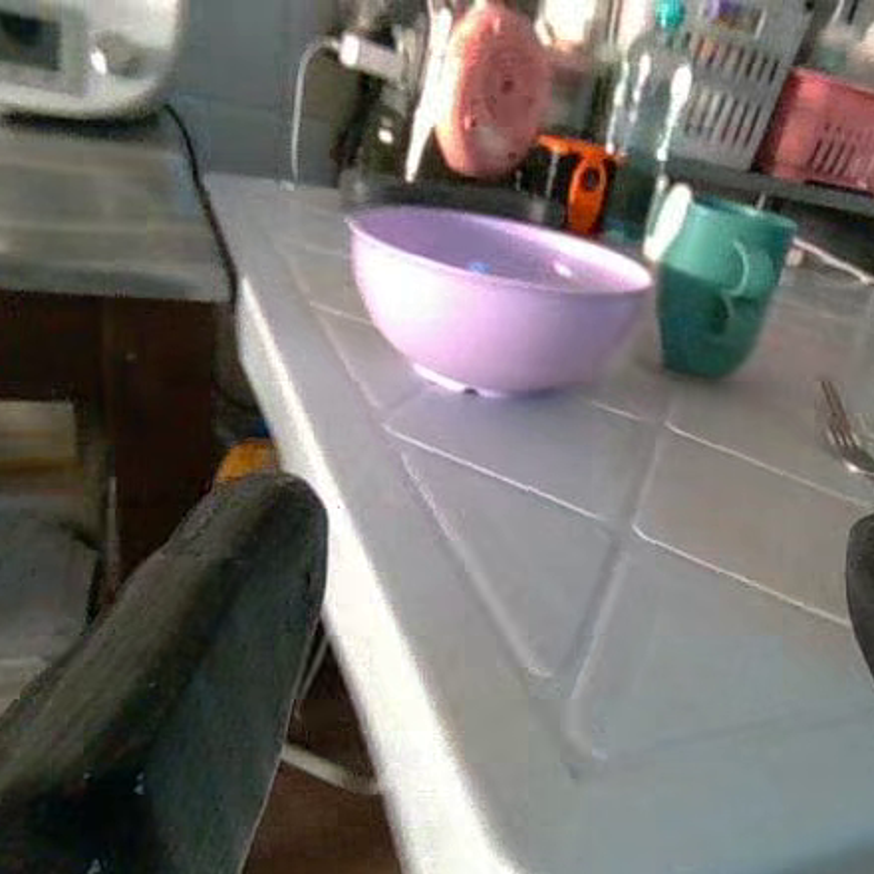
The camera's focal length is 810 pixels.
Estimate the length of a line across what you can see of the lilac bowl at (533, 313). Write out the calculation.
Actual span ~ 12.4 cm
Edges: (357, 280), (630, 331)
Apparent span = sqrt((630 - 357)**2 + (331 - 280)**2) = 278 px
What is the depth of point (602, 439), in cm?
36.2
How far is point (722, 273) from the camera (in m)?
0.424
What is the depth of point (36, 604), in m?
0.822
